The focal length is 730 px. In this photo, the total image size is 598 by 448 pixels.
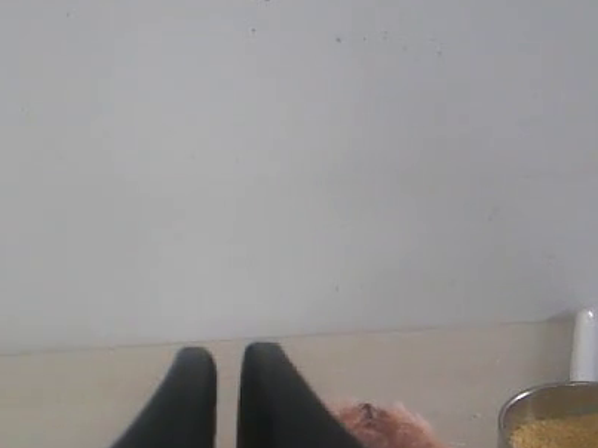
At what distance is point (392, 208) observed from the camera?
2.303 ft

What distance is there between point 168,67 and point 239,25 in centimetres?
7.2

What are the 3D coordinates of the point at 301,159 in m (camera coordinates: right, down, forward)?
(0.002, -0.060, 0.678)

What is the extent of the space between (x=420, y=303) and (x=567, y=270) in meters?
0.144

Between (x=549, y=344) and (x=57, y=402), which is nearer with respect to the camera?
(x=57, y=402)

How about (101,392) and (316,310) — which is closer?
(101,392)

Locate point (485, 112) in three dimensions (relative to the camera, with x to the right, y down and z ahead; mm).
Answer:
(168, -101, 685)

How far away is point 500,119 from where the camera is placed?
68.9 cm

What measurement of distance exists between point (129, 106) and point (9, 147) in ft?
0.379

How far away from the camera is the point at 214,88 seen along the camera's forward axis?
0.650 m

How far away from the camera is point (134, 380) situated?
0.634 metres

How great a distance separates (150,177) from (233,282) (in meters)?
0.131

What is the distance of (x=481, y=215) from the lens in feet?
2.345

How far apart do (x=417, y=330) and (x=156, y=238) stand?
273 millimetres

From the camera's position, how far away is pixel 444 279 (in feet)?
2.398

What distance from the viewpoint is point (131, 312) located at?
27.62 inches

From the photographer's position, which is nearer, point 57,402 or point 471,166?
point 57,402

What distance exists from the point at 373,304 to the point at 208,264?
0.168 m

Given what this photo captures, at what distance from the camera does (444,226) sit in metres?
0.714

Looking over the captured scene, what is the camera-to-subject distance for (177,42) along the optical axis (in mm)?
634

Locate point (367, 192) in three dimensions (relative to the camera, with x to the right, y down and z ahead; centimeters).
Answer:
(6.3, -3.0, 69.4)
